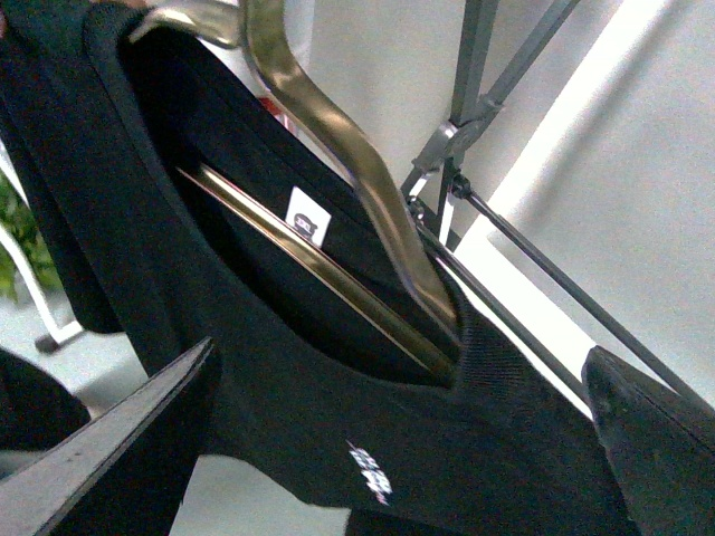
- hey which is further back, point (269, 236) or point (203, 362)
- Point (269, 236).
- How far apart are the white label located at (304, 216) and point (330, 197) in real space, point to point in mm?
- 16 millimetres.
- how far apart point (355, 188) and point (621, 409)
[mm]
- 77 millimetres.
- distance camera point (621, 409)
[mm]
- 87 millimetres.
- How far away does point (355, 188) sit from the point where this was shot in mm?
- 115 millimetres.
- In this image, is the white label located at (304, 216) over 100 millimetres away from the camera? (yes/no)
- Yes.
